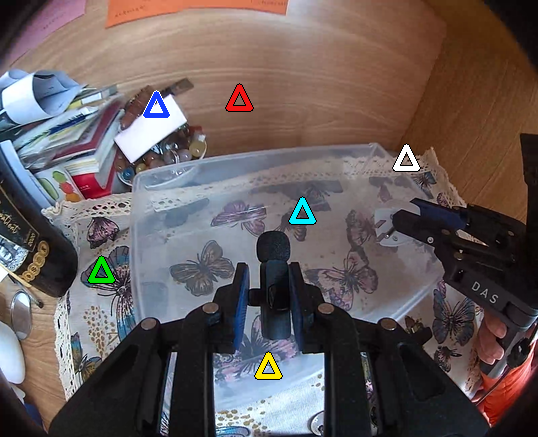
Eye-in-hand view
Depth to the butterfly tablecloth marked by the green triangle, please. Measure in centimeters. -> 14.1
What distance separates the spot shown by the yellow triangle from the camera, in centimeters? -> 13.0
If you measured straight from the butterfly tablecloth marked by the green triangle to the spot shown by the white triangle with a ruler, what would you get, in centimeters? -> 48.0
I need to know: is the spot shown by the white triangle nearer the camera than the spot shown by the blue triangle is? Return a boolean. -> false
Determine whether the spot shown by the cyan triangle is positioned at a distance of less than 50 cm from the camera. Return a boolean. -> true
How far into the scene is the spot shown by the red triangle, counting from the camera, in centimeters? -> 23.6
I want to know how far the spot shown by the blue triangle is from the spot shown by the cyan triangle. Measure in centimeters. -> 19.0
